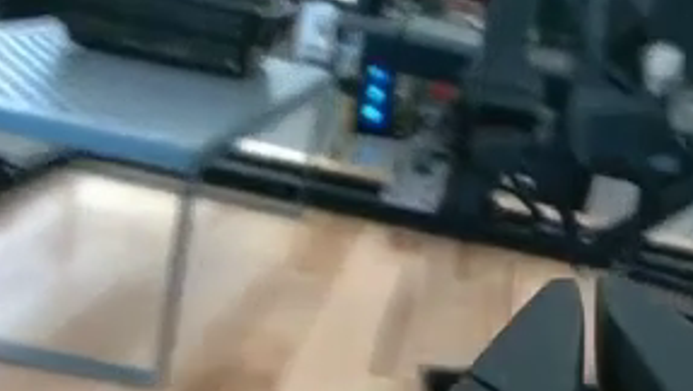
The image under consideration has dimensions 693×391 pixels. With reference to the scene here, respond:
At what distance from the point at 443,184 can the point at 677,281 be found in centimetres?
25.0

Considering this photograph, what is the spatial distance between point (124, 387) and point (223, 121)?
0.500ft

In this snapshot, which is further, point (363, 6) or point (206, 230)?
point (363, 6)

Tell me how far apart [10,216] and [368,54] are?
23.10 inches

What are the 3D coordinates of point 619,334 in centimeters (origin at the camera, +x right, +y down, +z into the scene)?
(3.1, 1.6, 8.6)

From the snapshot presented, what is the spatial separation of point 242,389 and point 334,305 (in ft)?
0.421

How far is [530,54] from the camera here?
0.701m

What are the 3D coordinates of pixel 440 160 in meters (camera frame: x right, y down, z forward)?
(0.096, -0.035, 0.780)

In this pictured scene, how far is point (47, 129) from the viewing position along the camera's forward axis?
41.5 centimetres

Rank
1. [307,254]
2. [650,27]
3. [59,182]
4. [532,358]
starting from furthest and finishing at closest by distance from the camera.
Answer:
1. [59,182]
2. [307,254]
3. [650,27]
4. [532,358]

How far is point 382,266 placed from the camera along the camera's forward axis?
0.657 meters

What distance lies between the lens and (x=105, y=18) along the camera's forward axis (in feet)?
1.938

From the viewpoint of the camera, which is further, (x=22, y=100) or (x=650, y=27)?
(x=650, y=27)

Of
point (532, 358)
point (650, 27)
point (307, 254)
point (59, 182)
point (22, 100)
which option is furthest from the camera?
point (59, 182)

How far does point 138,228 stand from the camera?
0.661 metres

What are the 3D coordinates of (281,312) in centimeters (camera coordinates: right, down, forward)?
(-4.1, 7.9, 55.8)

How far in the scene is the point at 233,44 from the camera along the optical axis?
23.08 inches

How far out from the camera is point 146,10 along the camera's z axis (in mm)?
588

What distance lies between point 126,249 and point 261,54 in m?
0.173

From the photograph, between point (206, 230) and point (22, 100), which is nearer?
point (22, 100)

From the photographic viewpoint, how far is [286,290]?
588 mm

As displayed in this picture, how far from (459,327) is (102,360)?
237 mm

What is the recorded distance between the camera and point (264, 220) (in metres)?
0.713
